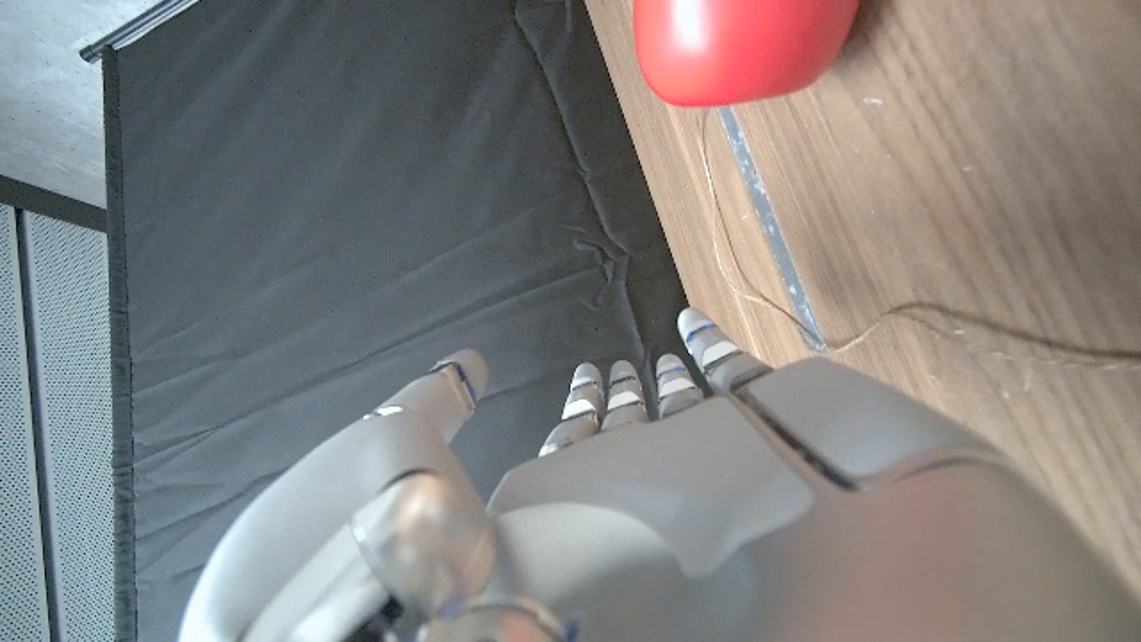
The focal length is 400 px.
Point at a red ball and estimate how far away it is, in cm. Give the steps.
Pixel: (726, 50)
Edge pixels: (637, 52), (838, 52)
Size in the image = 838 − 637 = 201 px
Real size ≈ 6.6 cm
Depth = focal length × real size ÷ size in the image = 400 × 6.6 ÷ 201 = 13.1 cm
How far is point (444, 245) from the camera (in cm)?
55.7
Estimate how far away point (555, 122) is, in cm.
56.3
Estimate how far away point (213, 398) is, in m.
0.575
